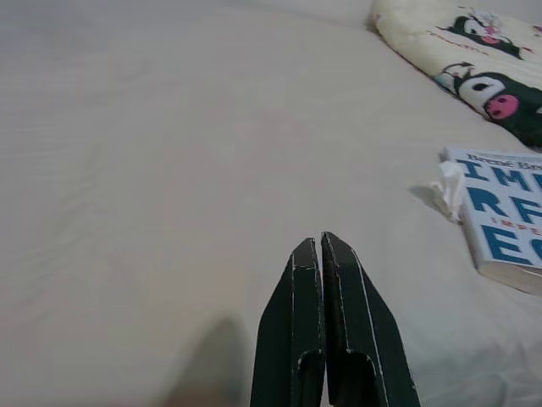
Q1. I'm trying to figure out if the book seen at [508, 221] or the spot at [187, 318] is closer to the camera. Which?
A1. the spot at [187, 318]

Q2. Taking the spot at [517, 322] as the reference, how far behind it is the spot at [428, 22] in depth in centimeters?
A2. 61.3 centimetres

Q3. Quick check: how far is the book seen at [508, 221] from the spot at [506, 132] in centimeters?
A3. 29.3 centimetres

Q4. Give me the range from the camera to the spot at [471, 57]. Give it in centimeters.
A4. 66.0 centimetres

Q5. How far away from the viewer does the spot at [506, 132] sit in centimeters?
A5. 49.5 centimetres

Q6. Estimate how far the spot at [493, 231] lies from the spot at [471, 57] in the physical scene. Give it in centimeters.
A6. 54.3 centimetres

